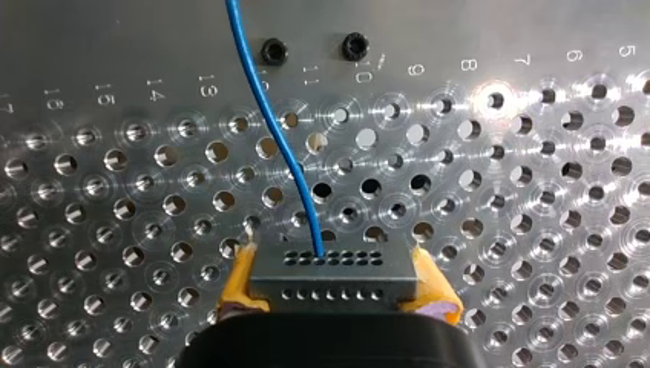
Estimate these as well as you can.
The range from the camera to the perforated tabletop at <537, 192> is 18.8 cm.
Relative to the camera, the surface at <135, 94> sits at a depth of 17.9 cm.
The distance from the surface at <491, 236> to the perforated tabletop at <537, 192> is 2.5 cm.
In this image, the depth of the surface at <491, 236> is roughly 19.1 cm.
Seen from the camera, the surface at <549, 189> lies at a depth of 18.7 cm.
Along the camera's viewing axis, the surface at <181, 247> is 19.4 cm out.
In this image, the depth of the surface at <193, 292> is roughly 19.8 cm.
